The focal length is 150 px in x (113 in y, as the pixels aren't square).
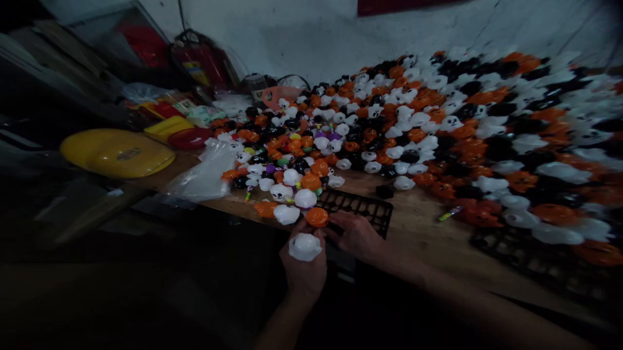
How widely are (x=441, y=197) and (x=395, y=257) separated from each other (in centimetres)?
21.0

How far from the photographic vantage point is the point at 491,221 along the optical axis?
10.30 inches

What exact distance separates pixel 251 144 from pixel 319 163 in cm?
30.2

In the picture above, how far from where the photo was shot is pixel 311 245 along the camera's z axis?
17.9 cm

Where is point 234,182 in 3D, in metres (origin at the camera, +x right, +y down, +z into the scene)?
(-0.211, 0.030, 0.403)

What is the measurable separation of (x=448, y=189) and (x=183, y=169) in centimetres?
80.3

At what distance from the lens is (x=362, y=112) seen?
1.386 ft

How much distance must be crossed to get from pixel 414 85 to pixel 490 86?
0.503 ft

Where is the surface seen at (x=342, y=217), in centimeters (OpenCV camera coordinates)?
(4.6, 9.8, 25.7)

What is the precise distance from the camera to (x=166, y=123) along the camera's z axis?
1.971ft

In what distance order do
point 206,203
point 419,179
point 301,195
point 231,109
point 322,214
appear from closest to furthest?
point 322,214 < point 301,195 < point 419,179 < point 206,203 < point 231,109

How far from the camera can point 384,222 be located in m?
0.307

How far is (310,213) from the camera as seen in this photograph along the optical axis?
0.227 meters

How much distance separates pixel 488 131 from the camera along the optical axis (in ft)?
1.020

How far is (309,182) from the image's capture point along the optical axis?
27.0cm

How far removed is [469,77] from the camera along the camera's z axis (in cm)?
34.8

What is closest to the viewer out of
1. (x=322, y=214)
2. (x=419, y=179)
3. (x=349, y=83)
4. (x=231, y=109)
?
(x=322, y=214)

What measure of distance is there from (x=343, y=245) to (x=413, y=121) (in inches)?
15.44

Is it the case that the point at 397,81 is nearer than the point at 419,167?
No

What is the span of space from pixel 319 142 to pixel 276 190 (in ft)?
0.718

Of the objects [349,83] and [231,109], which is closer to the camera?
[349,83]

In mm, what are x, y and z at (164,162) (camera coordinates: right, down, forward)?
(-480, -50, 488)

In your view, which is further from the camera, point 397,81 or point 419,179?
point 397,81
